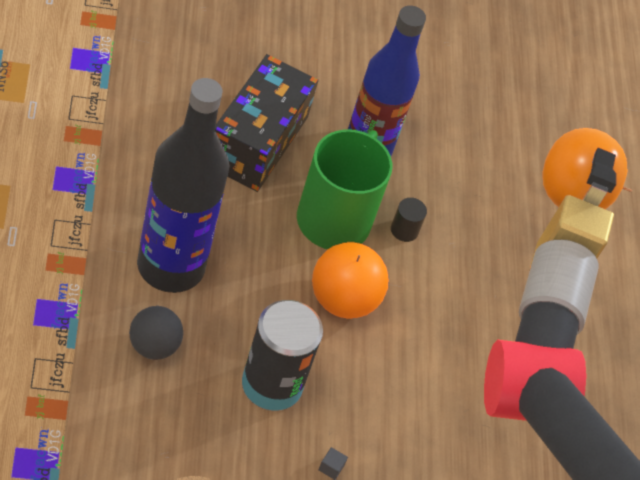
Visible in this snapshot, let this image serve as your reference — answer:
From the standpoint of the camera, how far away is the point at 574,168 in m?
1.552

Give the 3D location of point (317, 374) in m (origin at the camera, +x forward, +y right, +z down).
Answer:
(1.802, -0.003, 0.145)

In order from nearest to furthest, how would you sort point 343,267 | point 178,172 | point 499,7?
point 178,172 < point 343,267 < point 499,7

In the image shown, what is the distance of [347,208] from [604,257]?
0.336 metres

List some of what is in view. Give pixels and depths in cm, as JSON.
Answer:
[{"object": "block", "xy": [333, 463], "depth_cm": 172.1}, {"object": "ball", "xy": [156, 332], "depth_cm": 173.3}]

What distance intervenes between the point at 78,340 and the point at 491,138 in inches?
22.93

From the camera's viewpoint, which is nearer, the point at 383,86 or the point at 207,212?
the point at 207,212

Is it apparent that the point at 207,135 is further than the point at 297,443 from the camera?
No

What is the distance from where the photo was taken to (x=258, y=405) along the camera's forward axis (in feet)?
5.774

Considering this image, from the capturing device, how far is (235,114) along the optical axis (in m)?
1.893

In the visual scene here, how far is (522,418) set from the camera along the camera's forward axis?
1.424 metres

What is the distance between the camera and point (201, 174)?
1668 millimetres

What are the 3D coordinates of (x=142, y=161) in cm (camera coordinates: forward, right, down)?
(192.1, -20.3, -9.0)

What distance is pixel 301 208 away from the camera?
1.891m

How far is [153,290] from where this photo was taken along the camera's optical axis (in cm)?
182.4

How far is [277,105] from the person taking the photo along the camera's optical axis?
1.912 m

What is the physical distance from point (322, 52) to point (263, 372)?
1.691ft

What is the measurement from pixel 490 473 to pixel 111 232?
1.613ft
